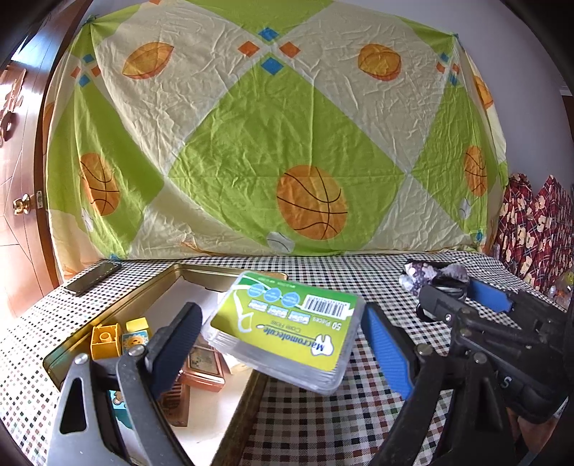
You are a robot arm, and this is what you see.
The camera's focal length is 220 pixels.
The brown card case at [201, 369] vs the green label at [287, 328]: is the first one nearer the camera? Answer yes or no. No
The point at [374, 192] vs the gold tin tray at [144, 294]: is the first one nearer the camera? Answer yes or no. No
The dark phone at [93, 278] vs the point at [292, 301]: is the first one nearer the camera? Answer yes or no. No
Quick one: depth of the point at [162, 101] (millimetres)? 343 millimetres
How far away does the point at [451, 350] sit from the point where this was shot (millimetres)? 76 millimetres
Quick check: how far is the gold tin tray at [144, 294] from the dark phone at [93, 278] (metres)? 0.227 metres
